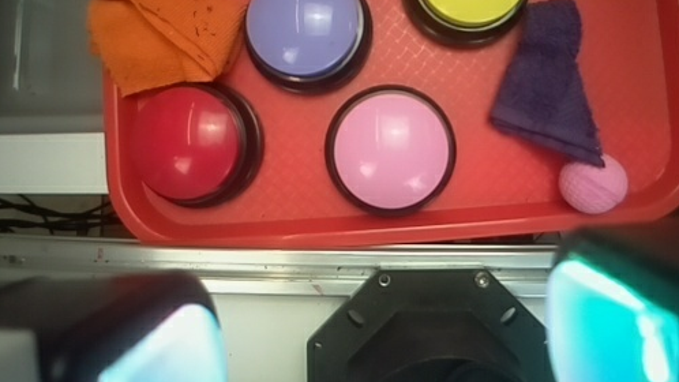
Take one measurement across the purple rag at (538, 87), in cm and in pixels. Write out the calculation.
Actual size ≈ 9.1 cm
Edge pixels: (526, 12), (548, 148)
Apparent size = √((548 − 526)² + (148 − 12)²) = 138 px
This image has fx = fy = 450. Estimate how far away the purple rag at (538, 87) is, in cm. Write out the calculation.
Distance from the camera = focal length × actual size ÷ apparent size = 450 × 9.1 ÷ 138 = 29.7 cm
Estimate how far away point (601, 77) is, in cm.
31.3
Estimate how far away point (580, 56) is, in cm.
31.3
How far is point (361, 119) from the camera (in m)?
0.275
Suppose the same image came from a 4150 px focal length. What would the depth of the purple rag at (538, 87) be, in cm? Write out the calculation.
Distance from the camera = focal length × actual size ÷ apparent size = 4150 × 9.1 ÷ 138 = 273.7 cm
